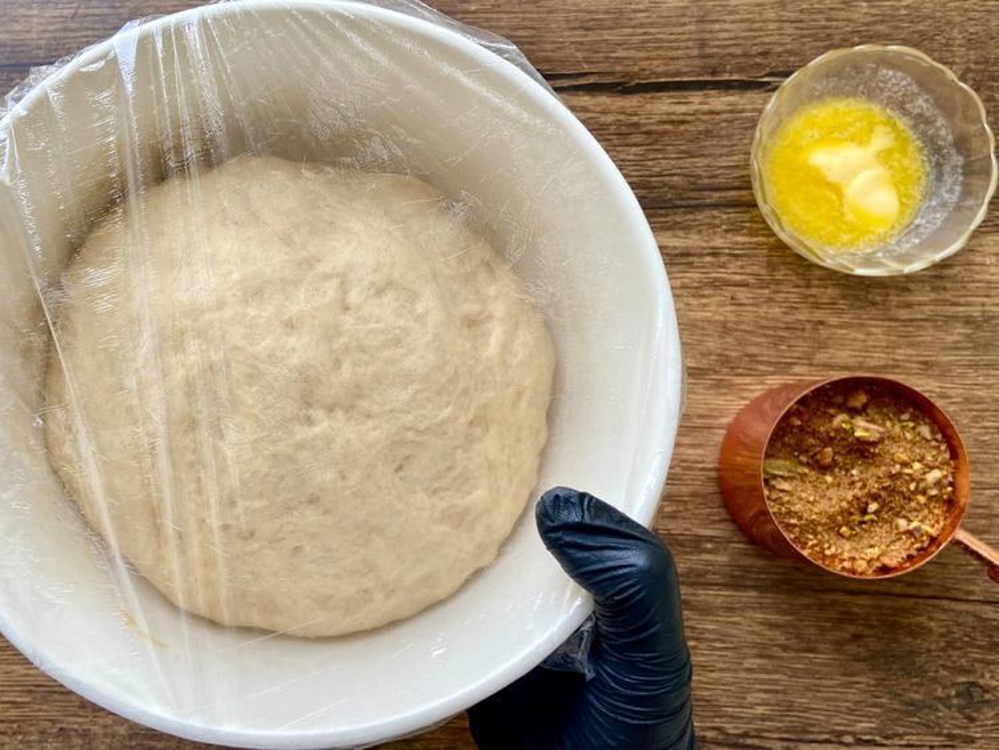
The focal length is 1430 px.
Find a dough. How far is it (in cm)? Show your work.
Position in the image: (297, 396)
Edges: (61, 316), (537, 472)
Apparent span = sqrt((537 - 61)**2 + (472 - 316)**2) = 501 px
Real span ~ 17.3 cm
Depth = focal length * real span / apparent span = 1430 * 17.3 / 501 = 49.4 cm
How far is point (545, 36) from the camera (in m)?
0.565
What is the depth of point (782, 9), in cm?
57.2
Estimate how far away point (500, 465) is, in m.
0.512
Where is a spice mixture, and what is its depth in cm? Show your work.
Position in the image: (858, 477)
Edges: (795, 404), (919, 550)
Apparent span = sqrt((919 - 795)**2 + (550 - 404)**2) = 192 px
Real span ~ 7.5 cm
Depth = focal length * real span / apparent span = 1430 * 7.5 / 192 = 55.9 cm
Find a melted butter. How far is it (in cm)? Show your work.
Position in the image: (846, 173)
Edges: (769, 161), (923, 187)
Apparent span = sqrt((923 - 769)**2 + (187 - 161)**2) = 156 px
Real span ~ 6.3 cm
Depth = focal length * real span / apparent span = 1430 * 6.3 / 156 = 57.8 cm
